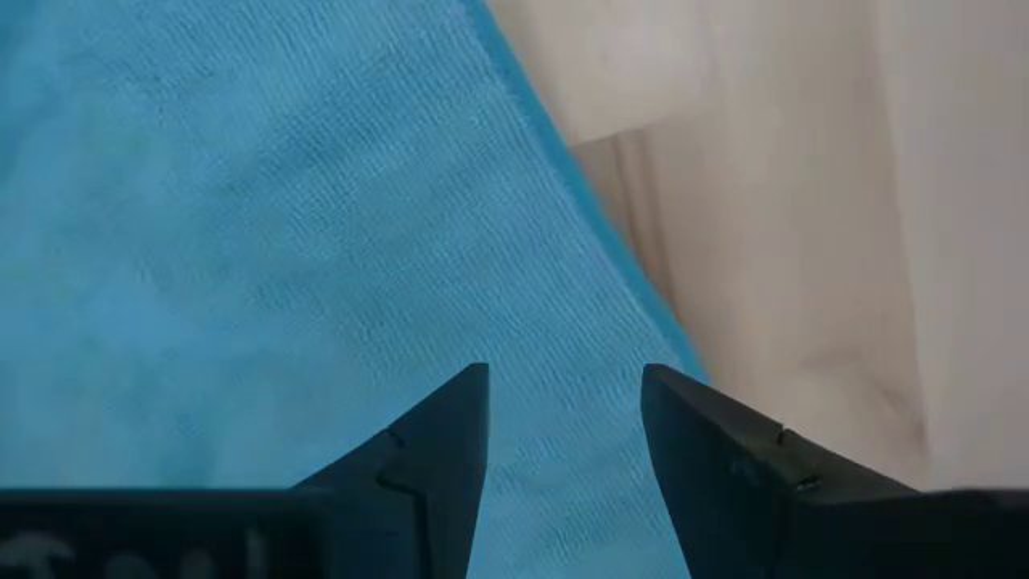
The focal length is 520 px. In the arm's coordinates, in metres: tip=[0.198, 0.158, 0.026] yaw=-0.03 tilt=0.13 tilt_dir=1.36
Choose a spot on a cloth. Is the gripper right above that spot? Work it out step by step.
Cloth: at (306, 230)
Going straight down, the gripper lands at: (551, 327)
Gap right in the image: about -0.065 m
Gap up in the image: about 0.027 m
Image right, in the arm's axes = (cos(yaw), sin(yaw)) = (cos(-0.03), sin(-0.03)) = (1.000, -0.030)
Image up, in the arm's axes = (-sin(yaw), cos(yaw)) = (0.030, 1.000)
Move = gap right * image right + gap up * image up = -0.065 * (1.000, -0.030) + 0.027 * (0.030, 1.000) = (-0.064, 0.029) m
Target = tip + move = (0.198, 0.158) + (-0.064, 0.029) = (0.134, 0.187) m
Distance to move = sqrt((-0.064)^2 + 0.029^2) = 0.070 m
Lined up (within 0.02 m)? 0.070 >= 0.02, so no
